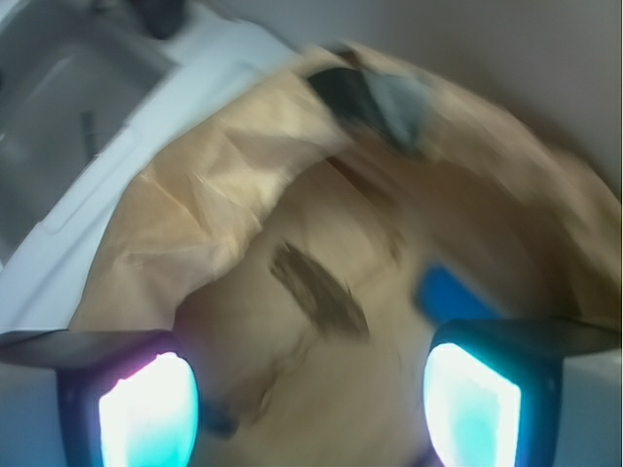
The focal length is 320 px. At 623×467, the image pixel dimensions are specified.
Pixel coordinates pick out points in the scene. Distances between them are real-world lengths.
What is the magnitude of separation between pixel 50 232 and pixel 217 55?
0.532 feet

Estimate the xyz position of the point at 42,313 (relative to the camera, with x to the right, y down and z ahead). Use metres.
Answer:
(-0.158, 0.047, 0.188)

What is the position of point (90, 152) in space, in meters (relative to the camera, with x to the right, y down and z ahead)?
(-0.138, -0.058, 0.208)

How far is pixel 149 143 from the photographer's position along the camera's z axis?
20.8 centimetres

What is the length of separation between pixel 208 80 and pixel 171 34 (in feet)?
0.16

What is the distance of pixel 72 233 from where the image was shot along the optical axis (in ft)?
0.65

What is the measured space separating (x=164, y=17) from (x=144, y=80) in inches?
1.99

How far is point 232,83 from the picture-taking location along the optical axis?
21.4 centimetres

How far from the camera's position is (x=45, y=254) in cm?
19.5

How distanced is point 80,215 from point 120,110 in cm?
7.6

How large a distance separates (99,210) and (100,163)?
0.03 meters

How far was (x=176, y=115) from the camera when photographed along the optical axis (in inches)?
8.32

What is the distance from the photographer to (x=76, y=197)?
0.660 feet

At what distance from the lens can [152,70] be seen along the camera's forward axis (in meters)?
0.22

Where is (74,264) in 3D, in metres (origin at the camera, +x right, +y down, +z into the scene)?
(-0.138, 0.016, 0.194)

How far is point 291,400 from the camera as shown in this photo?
0.579 feet

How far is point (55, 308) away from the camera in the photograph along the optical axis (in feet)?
0.62

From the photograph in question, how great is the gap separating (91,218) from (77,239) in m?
0.02
